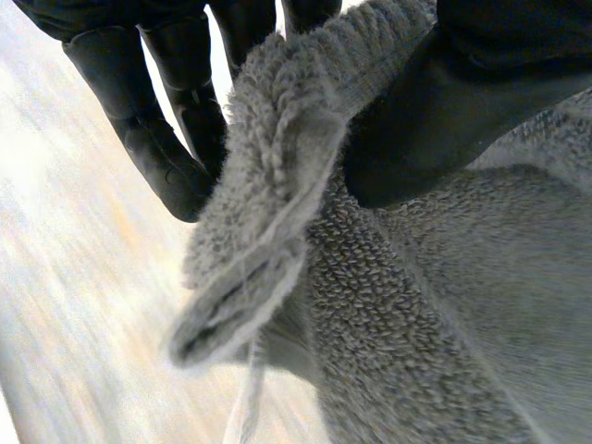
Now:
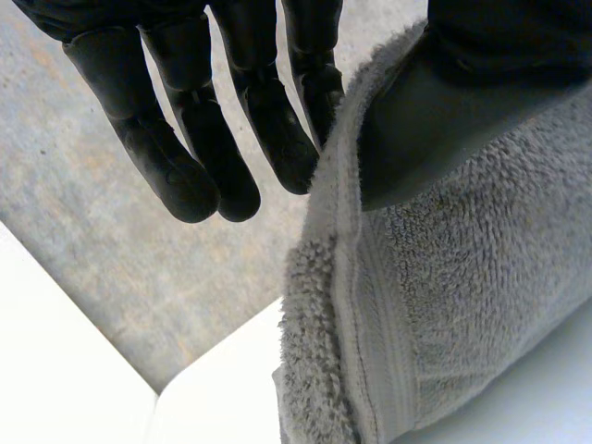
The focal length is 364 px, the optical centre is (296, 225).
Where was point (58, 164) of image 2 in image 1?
[104, 346]
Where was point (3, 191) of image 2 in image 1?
[30, 373]
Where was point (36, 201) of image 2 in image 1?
[63, 391]
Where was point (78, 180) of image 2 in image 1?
[120, 369]
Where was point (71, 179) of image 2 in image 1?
[113, 367]
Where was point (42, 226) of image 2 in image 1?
[58, 427]
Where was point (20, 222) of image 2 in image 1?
[34, 419]
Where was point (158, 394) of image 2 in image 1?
out of view
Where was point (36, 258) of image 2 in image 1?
out of view
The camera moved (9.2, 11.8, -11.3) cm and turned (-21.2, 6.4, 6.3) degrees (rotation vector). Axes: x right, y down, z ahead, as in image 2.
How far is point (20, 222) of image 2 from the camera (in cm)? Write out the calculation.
In image 1: (34, 419)
Lens distortion: small
With the camera's turn undone = (34, 419) rotated by (21.2, -6.4, -6.3) degrees = (23, 305)
Disparity in y = 305 - 222 = 83 px
Pixels from centre = 305 - 225 = 80 px
Depth = (focal length * move down - pixels from centre * move ahead) / disparity = (364 * 11.8 - 80 * (-11.3)) / 83 = (4295.2 - (-904)) / 83 = 5199.2 / 83 = 62.6 cm
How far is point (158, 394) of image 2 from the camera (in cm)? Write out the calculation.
In image 1: out of view, so can't triangulate
Depth: about 69.9 cm
